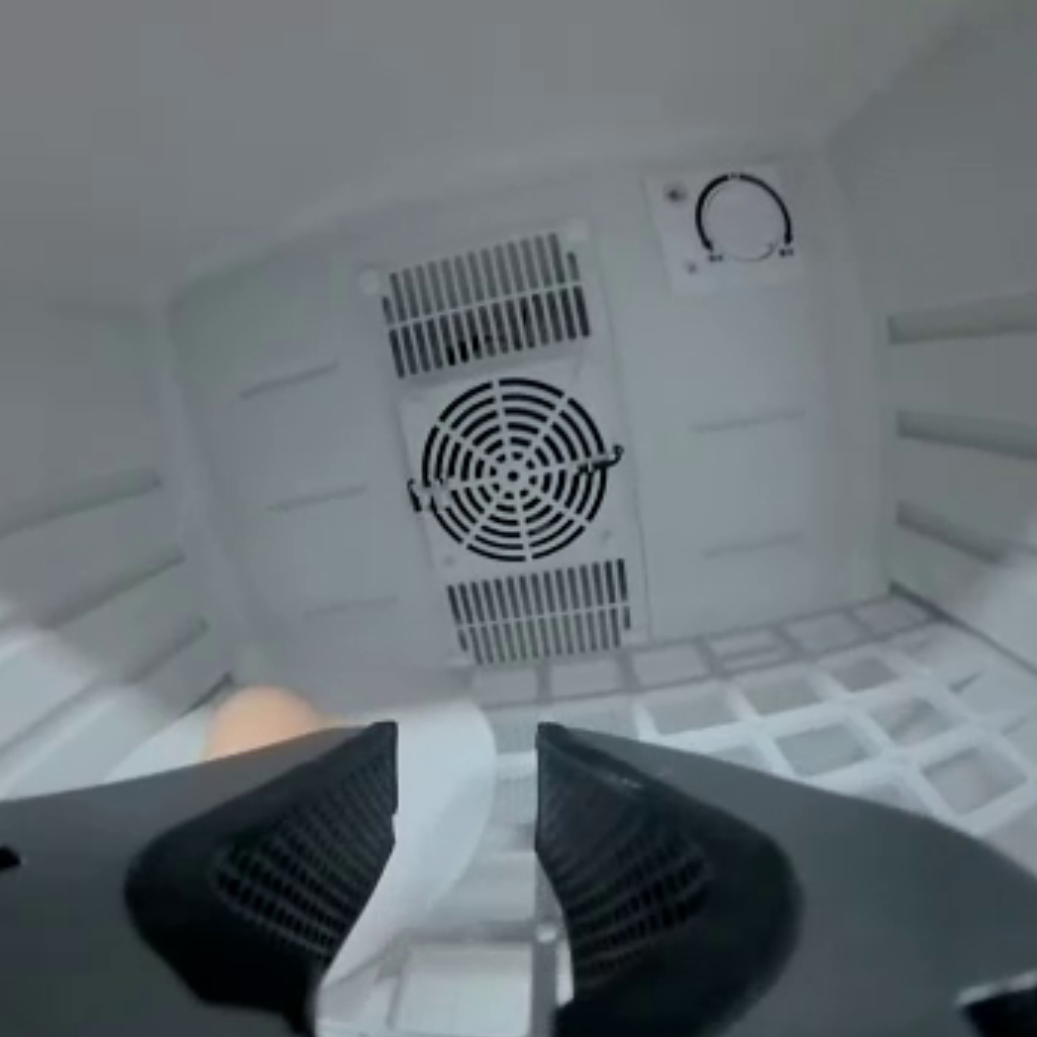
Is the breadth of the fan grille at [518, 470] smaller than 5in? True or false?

True.

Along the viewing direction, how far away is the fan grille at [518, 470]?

0.191m.

